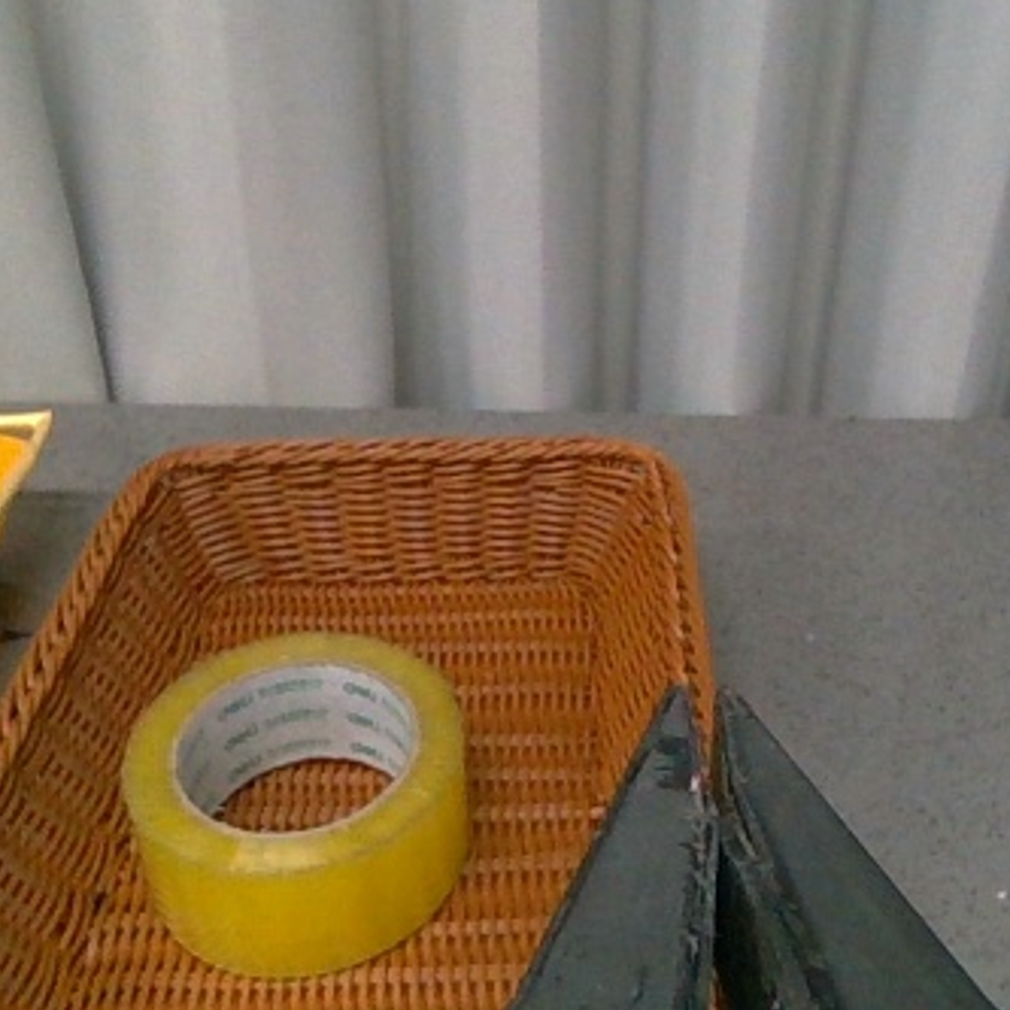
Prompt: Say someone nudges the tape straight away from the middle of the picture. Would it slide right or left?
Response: Left.

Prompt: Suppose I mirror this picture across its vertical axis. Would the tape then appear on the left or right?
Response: Right.

